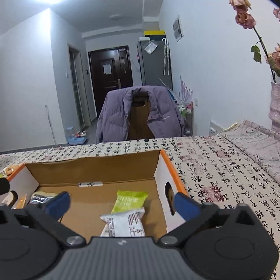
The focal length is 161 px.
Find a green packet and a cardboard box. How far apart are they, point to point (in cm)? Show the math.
Green packet: at (129, 200), depth ≈ 26.3 cm
Cardboard box: at (92, 168), depth ≈ 34.1 cm
Difference across the image ≈ 9.2 cm
Depth difference = 34.1 - 26.3 = 7.8 cm
Total distance = √(difference across the image² + depth difference²) = √(9.2² + 7.8²) = 12.1 cm
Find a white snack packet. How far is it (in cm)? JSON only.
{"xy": [124, 222], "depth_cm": 19.1}
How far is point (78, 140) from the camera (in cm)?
278.6
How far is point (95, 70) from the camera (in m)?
4.18
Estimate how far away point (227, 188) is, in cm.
27.9
